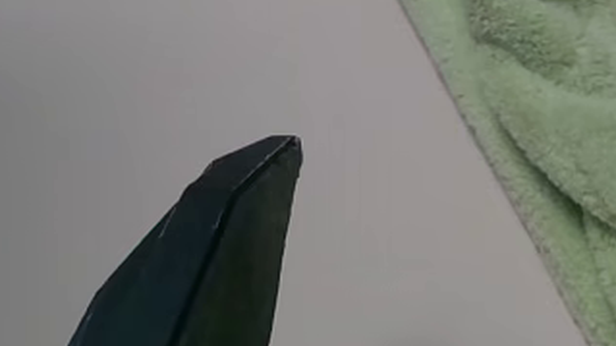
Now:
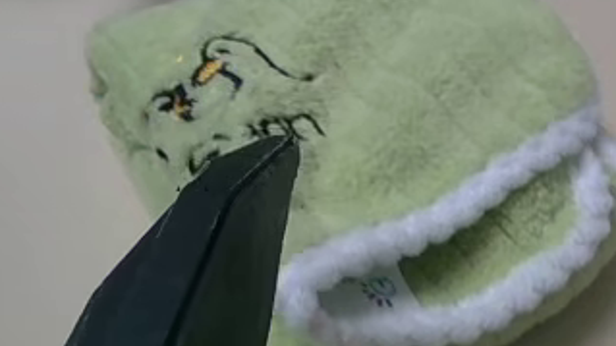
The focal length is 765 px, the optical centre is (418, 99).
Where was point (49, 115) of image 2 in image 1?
out of view
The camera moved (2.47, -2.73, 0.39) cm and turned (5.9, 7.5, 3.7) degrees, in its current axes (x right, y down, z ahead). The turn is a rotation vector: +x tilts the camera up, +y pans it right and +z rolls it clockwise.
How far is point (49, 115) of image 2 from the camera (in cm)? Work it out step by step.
Match in image 1: out of view, so can't triangulate
Depth: about 27.4 cm
